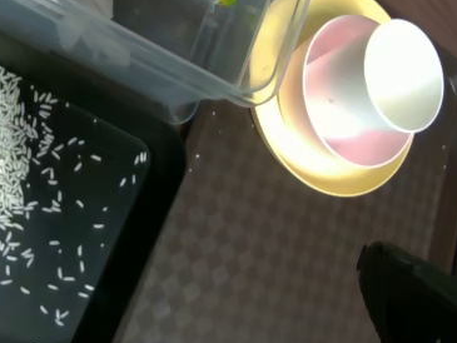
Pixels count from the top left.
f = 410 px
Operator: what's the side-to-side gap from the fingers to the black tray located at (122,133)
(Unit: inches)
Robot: Best guess: 1.4 inches left.
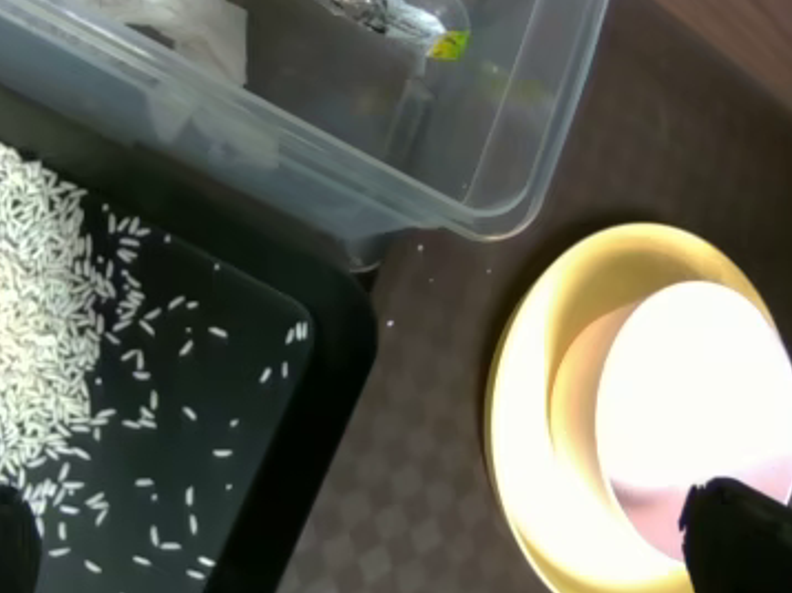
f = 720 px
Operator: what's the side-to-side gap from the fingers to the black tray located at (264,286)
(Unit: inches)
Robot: Best guess: 1.4 inches left.
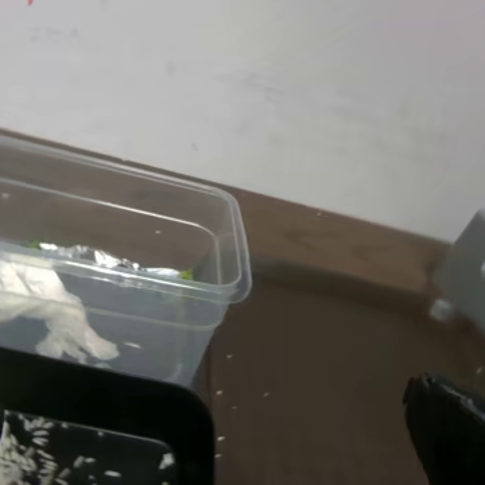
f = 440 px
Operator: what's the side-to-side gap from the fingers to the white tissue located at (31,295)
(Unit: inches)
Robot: Best guess: 3.5 inches left.
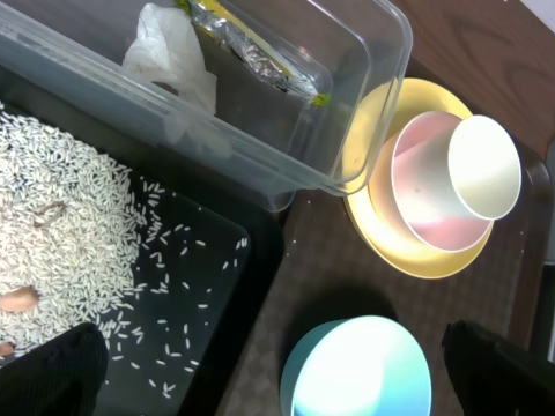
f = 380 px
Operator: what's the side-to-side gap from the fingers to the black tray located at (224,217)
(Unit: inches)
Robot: Best guess: 1.4 inches left.
